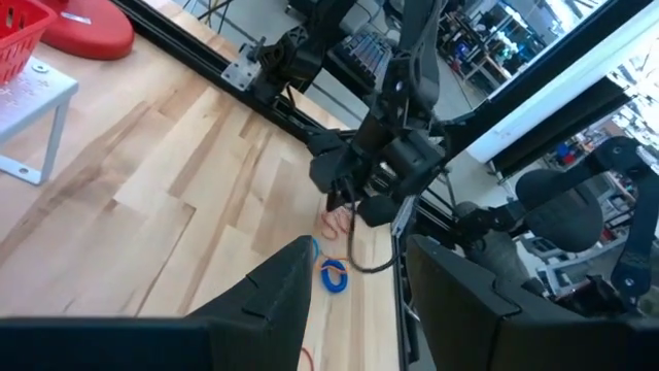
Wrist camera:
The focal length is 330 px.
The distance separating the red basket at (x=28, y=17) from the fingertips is 28.6 centimetres.
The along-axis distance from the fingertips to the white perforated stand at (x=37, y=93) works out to 16.5 centimetres.
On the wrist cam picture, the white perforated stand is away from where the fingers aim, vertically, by 3.8 centimetres up.
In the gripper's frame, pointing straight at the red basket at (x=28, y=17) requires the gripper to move up.
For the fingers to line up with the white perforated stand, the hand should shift 23.7 centimetres to the left.
